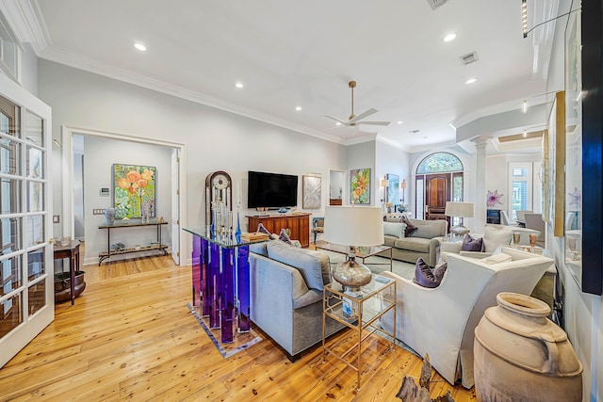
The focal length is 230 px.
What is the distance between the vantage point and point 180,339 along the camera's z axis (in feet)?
7.24

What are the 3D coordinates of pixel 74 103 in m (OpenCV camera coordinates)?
(-3.18, -1.37, 3.28)

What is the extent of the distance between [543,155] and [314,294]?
9.95 ft

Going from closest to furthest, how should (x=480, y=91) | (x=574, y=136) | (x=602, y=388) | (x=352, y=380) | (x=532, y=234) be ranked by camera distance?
(x=602, y=388), (x=574, y=136), (x=352, y=380), (x=532, y=234), (x=480, y=91)

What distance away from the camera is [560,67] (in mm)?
2016

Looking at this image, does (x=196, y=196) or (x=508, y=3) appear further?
(x=196, y=196)

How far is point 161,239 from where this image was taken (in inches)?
212

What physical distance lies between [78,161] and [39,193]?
555 cm

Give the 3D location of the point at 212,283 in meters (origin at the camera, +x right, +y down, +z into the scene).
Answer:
(-0.91, 0.85, 2.40)

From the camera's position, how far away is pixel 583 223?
3.09ft

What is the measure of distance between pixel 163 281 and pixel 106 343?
1530 mm

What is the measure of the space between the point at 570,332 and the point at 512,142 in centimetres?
742

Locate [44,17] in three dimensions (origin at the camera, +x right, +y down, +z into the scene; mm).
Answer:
(-2757, -1973, 2514)

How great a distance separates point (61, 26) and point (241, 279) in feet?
11.5

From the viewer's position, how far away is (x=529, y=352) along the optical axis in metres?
0.91

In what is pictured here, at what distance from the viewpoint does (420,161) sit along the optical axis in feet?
28.6

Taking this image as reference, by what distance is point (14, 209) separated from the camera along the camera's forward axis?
2.05 m

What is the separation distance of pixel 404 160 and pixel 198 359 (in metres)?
8.70

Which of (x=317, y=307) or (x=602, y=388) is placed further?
(x=317, y=307)

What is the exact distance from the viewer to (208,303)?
2.53 meters

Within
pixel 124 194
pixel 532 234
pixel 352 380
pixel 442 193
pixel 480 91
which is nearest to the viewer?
pixel 352 380

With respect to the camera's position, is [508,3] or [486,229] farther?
[486,229]

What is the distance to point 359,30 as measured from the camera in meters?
2.68
